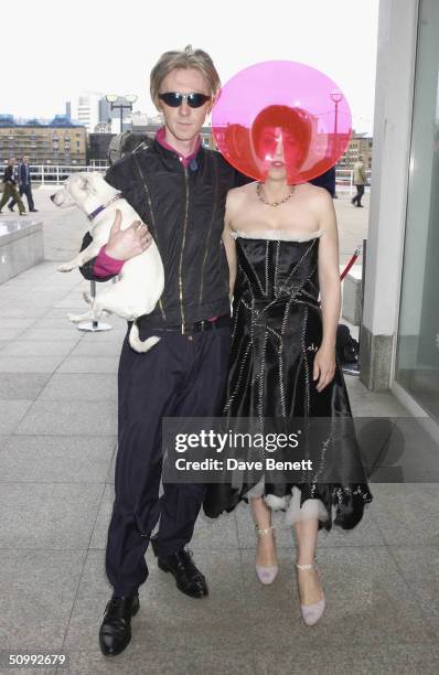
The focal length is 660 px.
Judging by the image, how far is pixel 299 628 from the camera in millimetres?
2561

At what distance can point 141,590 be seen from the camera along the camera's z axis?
2.81 meters

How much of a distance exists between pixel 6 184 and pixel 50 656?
679 inches

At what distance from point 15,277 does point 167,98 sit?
31.7 feet

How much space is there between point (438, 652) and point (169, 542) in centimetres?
112

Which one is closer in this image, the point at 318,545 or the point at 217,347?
the point at 217,347

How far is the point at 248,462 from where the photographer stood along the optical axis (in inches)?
104

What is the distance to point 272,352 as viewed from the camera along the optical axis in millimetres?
2545

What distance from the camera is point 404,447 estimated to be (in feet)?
14.4

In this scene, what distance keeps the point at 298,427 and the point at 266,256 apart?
0.67 m

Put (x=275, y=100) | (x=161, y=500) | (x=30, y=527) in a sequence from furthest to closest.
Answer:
(x=30, y=527) > (x=161, y=500) > (x=275, y=100)

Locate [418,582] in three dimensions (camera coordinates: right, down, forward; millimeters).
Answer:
(858, 1057, 2854)

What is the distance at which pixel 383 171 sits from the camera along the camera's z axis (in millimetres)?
5078

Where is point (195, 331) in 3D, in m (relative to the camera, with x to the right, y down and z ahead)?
(-0.09, -0.02, 2.46)

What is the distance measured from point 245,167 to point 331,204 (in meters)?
0.36

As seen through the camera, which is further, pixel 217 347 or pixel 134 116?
pixel 134 116

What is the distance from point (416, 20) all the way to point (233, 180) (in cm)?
330

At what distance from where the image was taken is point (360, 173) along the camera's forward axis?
22016mm

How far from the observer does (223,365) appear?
2574 millimetres

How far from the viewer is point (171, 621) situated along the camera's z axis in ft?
8.52

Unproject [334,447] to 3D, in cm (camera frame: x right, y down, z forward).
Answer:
(45, 43, 258)

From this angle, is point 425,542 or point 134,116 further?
point 134,116

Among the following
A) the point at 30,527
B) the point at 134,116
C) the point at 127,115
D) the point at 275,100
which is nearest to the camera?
the point at 275,100
